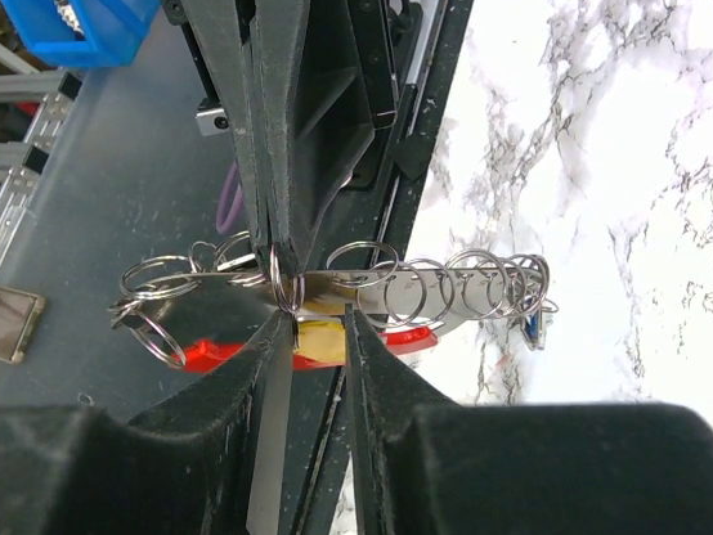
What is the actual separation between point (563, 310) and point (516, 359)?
0.046 m

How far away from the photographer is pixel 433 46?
1.542 feet

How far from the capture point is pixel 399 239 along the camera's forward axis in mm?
420

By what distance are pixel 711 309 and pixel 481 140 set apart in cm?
19.9

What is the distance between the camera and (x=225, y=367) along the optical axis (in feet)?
0.330

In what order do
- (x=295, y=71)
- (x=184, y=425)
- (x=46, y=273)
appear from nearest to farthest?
(x=184, y=425) → (x=295, y=71) → (x=46, y=273)

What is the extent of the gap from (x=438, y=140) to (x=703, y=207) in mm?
197

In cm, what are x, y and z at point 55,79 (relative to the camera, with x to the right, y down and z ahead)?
(-42.0, -26.3, 67.9)

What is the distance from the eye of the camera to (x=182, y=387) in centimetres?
45.1

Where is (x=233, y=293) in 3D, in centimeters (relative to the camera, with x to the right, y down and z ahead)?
(-3.7, 0.8, 15.0)

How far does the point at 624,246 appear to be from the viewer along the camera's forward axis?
34.4 cm

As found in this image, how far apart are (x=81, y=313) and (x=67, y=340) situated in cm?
3.2

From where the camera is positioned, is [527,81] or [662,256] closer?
[662,256]

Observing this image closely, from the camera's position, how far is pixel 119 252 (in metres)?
0.545

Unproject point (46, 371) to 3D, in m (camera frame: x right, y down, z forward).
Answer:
(-0.333, 0.111, 0.530)

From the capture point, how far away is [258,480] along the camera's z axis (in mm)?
96

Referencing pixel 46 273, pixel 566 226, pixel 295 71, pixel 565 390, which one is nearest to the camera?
pixel 295 71

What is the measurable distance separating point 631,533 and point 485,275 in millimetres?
142

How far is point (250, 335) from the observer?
0.527 feet

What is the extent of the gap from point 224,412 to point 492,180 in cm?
35.7

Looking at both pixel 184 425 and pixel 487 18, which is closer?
pixel 184 425

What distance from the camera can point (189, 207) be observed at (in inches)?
20.55

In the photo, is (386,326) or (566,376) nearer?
(386,326)
